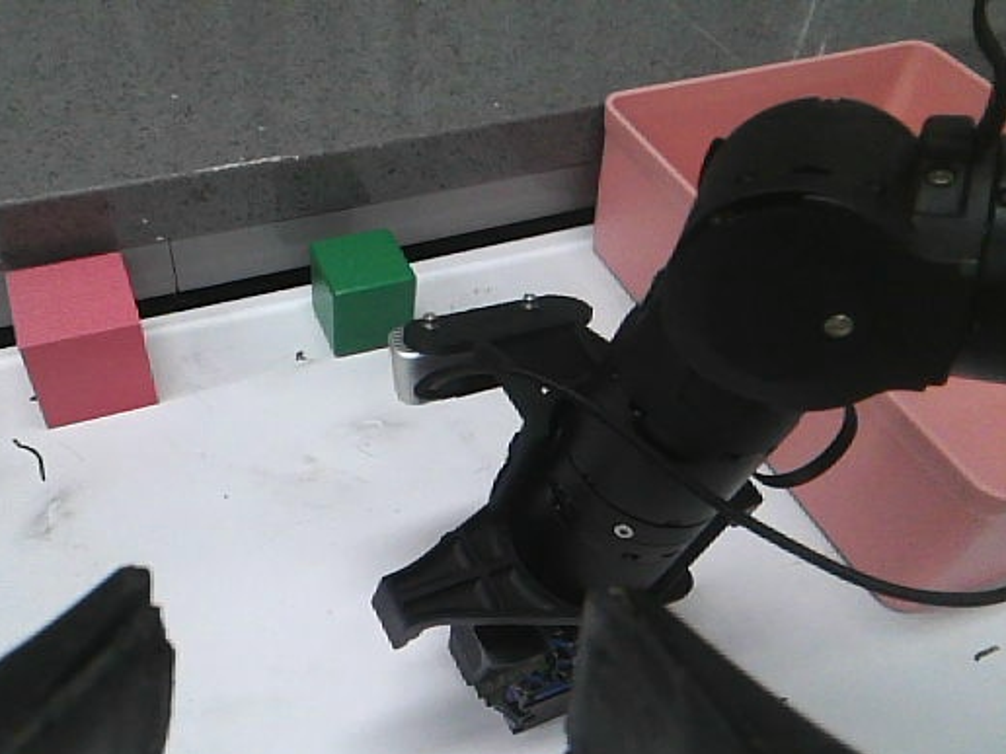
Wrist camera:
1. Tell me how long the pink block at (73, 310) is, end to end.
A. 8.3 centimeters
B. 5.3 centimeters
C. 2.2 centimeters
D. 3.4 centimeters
A.
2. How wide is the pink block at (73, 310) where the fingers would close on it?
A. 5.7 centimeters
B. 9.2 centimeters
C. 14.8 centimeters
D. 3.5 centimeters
A.
